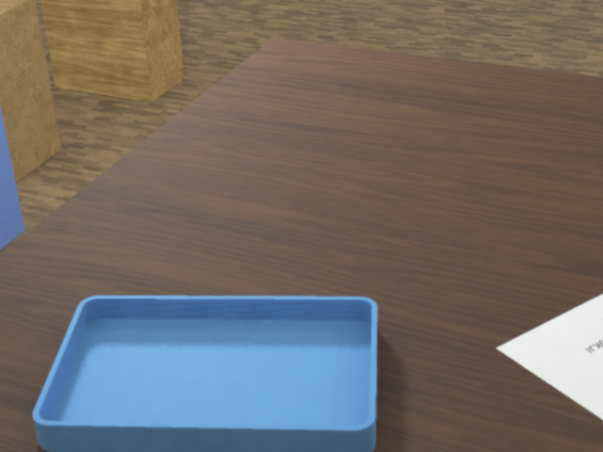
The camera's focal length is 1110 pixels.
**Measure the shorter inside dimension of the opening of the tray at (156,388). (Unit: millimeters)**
~117 millimeters

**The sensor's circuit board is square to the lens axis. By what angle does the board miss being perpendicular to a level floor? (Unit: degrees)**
~30°

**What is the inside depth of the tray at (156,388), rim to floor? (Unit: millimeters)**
~16 millimeters

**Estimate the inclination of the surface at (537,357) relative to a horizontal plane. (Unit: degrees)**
~0°

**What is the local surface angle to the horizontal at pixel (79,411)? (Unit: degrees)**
~0°

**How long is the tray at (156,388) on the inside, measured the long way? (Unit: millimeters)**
~180 millimeters

